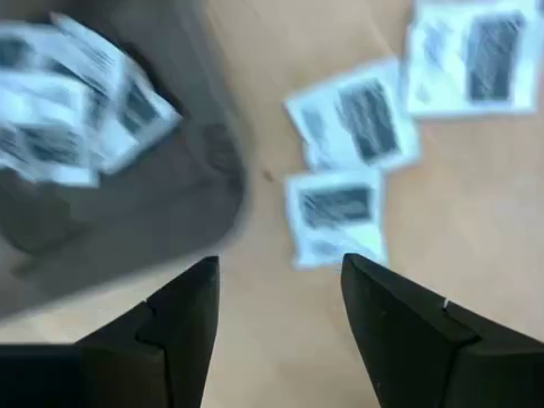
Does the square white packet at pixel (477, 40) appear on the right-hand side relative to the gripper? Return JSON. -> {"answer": true}
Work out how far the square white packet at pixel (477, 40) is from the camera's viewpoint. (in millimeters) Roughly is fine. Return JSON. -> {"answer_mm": 162}
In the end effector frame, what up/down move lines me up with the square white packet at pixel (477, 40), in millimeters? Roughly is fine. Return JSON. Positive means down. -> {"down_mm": -68}
